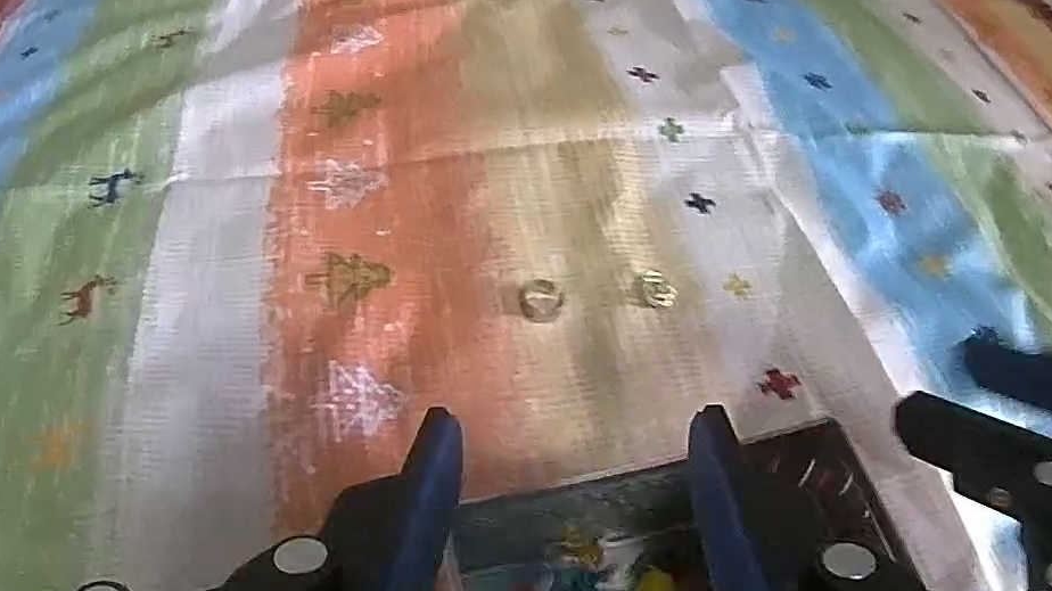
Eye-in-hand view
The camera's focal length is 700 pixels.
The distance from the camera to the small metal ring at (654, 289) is 0.345 meters.
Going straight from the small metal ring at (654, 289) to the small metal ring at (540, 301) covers 0.057 meters.
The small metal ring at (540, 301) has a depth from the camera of 0.331 meters.
